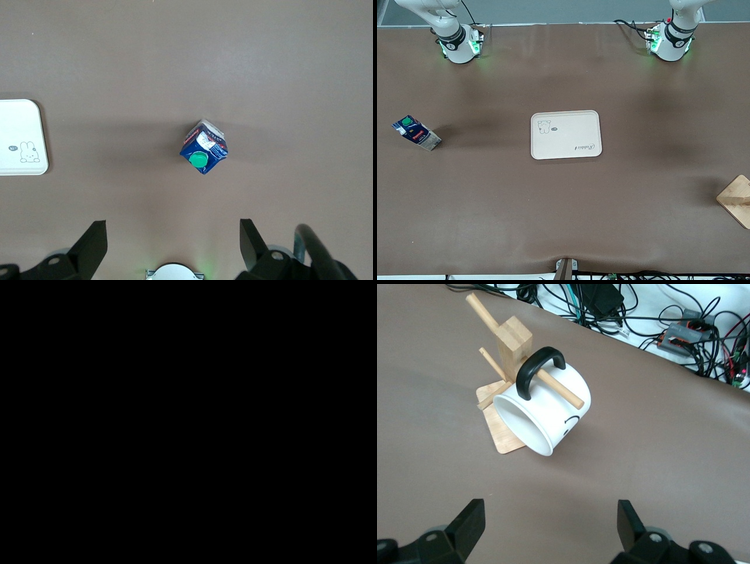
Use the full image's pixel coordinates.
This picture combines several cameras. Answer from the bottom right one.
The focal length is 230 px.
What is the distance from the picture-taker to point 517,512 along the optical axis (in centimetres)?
50.0

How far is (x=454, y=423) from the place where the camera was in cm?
50.5

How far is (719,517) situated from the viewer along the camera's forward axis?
1.901ft

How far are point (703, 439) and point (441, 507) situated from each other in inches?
26.03

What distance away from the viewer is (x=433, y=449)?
19.29 inches

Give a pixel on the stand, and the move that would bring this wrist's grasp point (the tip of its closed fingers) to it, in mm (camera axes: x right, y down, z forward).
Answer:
(515, 340), offset (-35, -139, 36)

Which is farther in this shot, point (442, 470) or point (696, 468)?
point (696, 468)

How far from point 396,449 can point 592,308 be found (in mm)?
570

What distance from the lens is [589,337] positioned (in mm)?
586

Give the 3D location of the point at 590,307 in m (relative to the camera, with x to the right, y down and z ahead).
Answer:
(0.066, -0.309, 0.585)

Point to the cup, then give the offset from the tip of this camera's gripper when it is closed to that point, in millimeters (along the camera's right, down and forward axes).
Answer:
[552,410], offset (-4, -80, 81)

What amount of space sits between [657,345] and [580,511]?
1.591ft

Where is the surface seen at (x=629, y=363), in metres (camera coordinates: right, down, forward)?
(0.170, -0.166, 0.596)

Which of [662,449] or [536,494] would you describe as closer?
[536,494]

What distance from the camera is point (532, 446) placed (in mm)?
311

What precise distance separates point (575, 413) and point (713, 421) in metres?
0.528

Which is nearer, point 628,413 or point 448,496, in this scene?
point 448,496

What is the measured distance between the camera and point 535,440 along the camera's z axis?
312 mm

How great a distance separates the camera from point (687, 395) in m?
0.612
